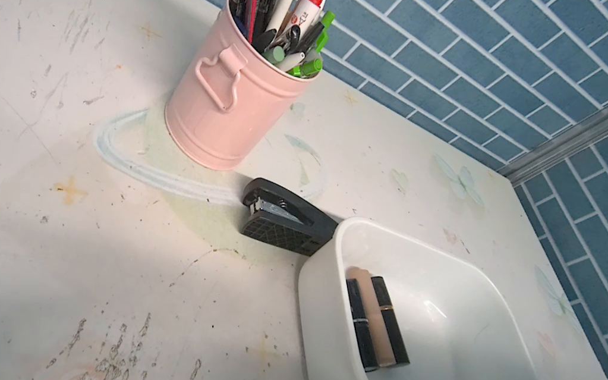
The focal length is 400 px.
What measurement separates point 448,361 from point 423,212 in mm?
206

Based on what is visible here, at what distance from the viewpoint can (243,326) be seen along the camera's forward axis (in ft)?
0.996

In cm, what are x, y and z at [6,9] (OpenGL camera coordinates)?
(-25.0, 14.3, -29.5)

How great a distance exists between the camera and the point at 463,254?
2.037 feet

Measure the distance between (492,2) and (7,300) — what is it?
68.6cm

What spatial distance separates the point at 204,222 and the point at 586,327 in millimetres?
749

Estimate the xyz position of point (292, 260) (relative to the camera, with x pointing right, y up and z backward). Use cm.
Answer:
(-1.5, -6.3, -37.6)

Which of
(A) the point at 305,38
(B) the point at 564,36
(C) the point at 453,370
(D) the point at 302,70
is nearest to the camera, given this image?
(D) the point at 302,70

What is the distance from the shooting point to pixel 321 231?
0.381 meters

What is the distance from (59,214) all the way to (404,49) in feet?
1.900

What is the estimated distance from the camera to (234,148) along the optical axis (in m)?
0.355

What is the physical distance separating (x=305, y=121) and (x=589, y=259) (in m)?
0.605

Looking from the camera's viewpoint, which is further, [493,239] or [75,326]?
[493,239]

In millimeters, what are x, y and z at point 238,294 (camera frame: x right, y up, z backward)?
(-54, -79, -315)

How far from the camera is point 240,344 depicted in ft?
0.966

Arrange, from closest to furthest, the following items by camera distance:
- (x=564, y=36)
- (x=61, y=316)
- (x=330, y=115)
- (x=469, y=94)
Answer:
(x=61, y=316) → (x=330, y=115) → (x=564, y=36) → (x=469, y=94)

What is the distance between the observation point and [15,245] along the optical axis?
0.215 metres

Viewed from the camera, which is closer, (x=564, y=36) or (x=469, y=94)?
(x=564, y=36)

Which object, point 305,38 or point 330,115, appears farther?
point 330,115

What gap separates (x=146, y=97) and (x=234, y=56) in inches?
4.37

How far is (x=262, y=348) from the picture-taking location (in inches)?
12.07

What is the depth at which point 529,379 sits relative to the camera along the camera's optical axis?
413mm

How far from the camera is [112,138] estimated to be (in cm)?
30.3
